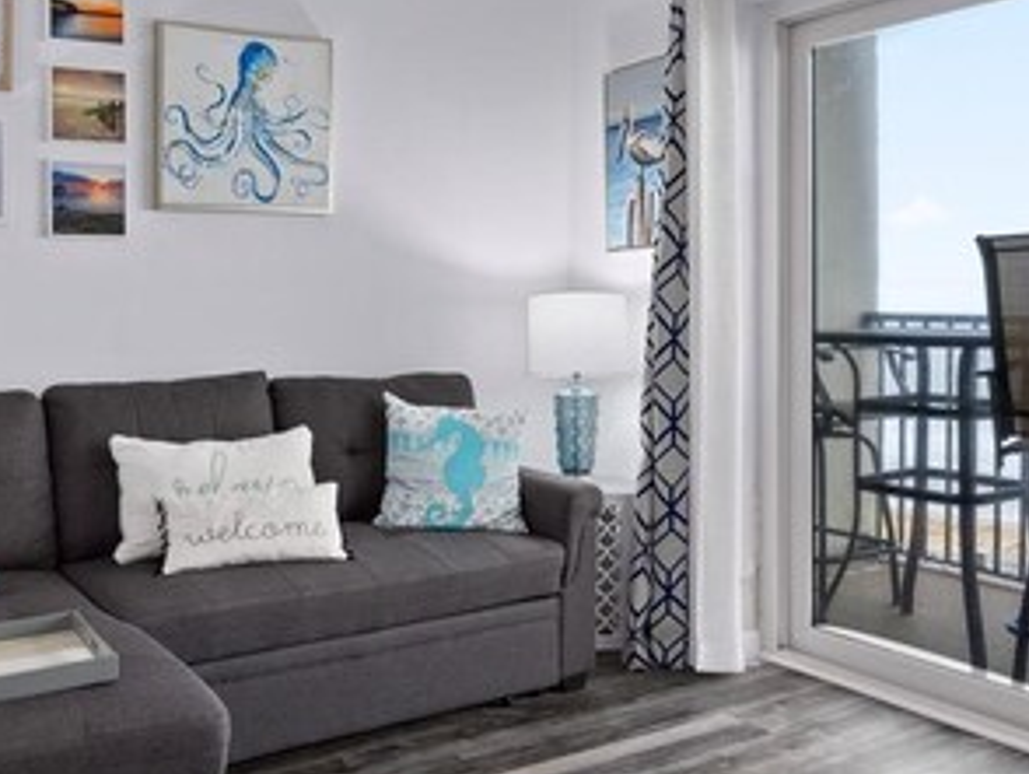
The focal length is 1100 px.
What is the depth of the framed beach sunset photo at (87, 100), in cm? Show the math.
Endpoints: (47, 105), (127, 105)
Real size ≈ 24.0 cm
Apparent size = 127 − 47 = 80 px
Depth = focal length × real size / apparent size = 1100 × 24.0 / 80 = 330.0 cm
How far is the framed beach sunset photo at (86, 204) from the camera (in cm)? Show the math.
Endpoints: (46, 198), (127, 198)
Real size ≈ 24.2 cm
Apparent size = 127 − 46 = 81 px
Depth = focal length × real size / apparent size = 1100 × 24.2 / 81 = 328.6 cm
